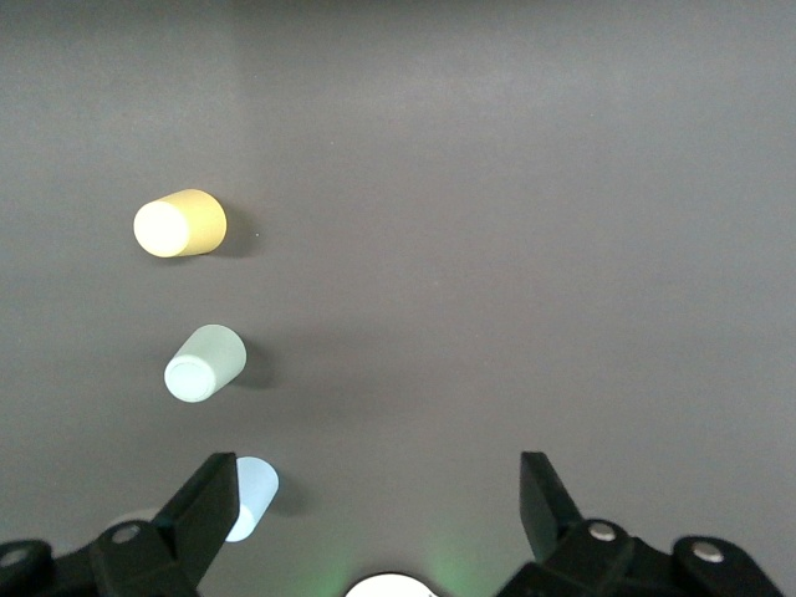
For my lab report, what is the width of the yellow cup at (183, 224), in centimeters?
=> around 6.8 centimeters
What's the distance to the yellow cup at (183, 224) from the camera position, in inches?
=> around 19.2 inches
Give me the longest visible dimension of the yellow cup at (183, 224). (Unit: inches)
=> around 4.0 inches
